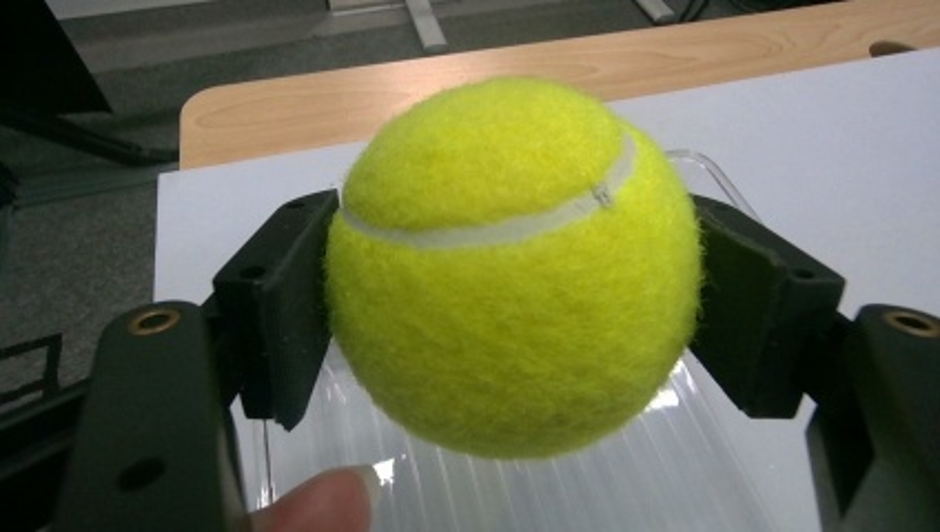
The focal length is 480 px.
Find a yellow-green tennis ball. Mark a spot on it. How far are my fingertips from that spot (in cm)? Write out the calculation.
Where the fingertips would meet: at (491, 245), depth ≈ 10.8 cm
Yellow-green tennis ball: at (513, 260), depth ≈ 7.0 cm
Ahead = object depth - fingertip depth = 7.0 - 10.8 = -3.8 cm
Right of the fingertips ≈ 0.2 cm
Down from the fingertips ≈ 0.4 cm
Distance = √(ahead² + right² + down²) = √((-3.8)² + 0.2² + 0.4²) = 3.8 cm
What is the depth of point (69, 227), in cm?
104.2
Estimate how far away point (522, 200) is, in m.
0.071
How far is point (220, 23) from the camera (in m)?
1.508
